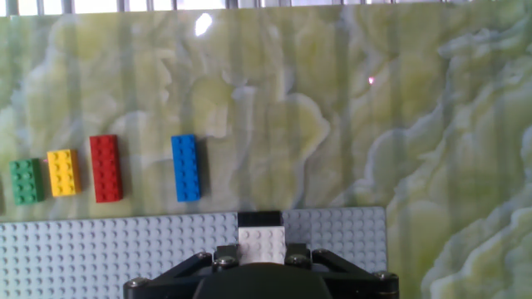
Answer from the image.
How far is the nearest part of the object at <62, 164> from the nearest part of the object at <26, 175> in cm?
0.9
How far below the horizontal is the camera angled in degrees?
87
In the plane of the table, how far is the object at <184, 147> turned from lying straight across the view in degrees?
84
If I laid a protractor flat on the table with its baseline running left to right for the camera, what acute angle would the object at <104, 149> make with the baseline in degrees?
84
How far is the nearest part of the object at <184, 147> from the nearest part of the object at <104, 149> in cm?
3.8
